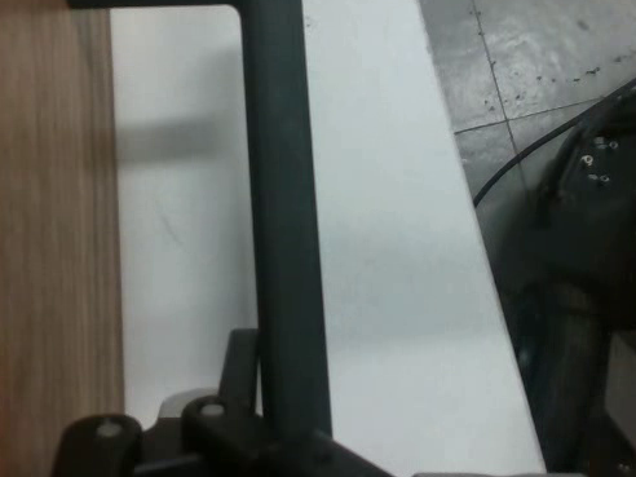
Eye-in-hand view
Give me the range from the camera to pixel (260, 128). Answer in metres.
0.149 m

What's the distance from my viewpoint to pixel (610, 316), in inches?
26.2 in

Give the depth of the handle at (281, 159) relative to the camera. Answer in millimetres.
148 mm

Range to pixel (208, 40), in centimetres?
25.5 cm

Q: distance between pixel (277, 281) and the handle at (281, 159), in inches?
0.9 in

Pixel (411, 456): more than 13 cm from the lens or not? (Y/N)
Y

